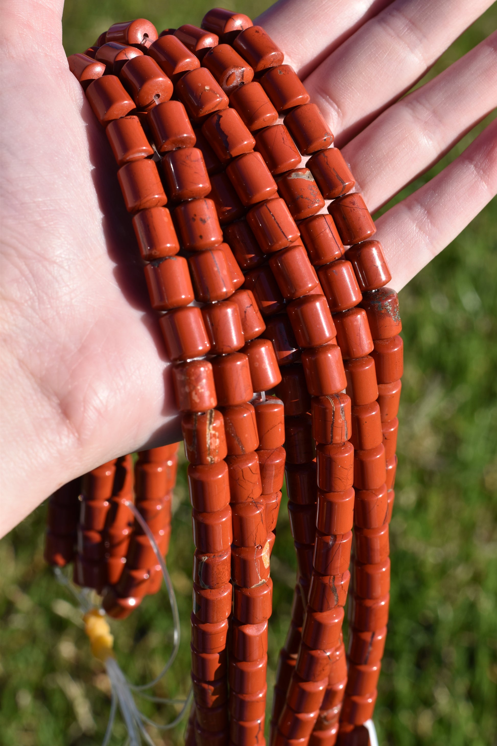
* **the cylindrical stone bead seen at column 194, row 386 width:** 1.0 cm
